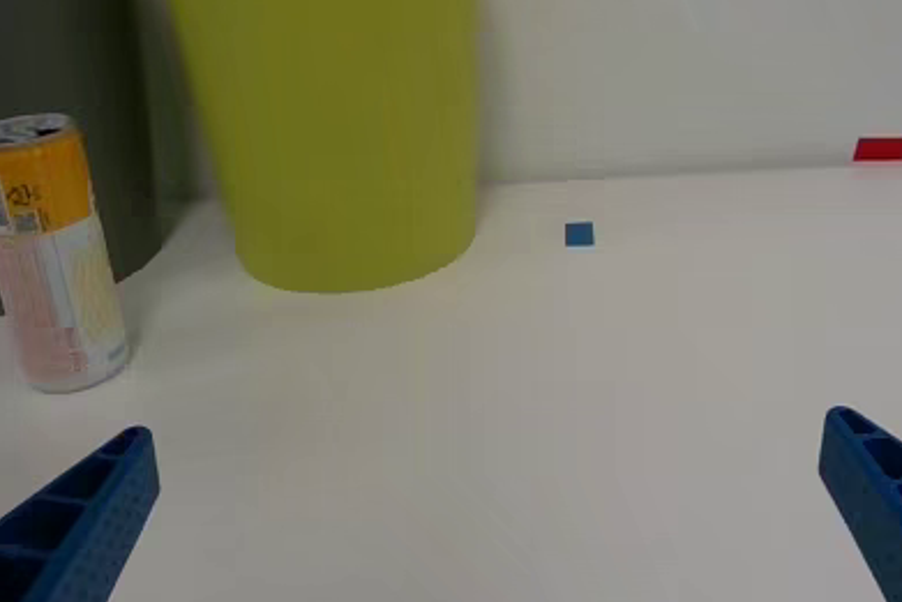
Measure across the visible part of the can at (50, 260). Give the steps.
Actual size: about 13.9 cm
Edges: (15, 119), (82, 387)
Apparent size = sqrt((82 - 15)^2 + (387 - 119)^2) = 276 px
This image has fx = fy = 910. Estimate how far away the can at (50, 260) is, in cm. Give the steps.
Distance from the camera = focal length * actual size / apparent size = 910 * 13.9 / 276 = 45.8 cm
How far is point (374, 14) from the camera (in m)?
0.493
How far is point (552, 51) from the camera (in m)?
0.679
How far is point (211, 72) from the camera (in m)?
0.514
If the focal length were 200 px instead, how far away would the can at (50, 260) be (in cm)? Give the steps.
Distance from the camera = focal length * actual size / apparent size = 200 * 13.9 / 276 = 10.1 cm
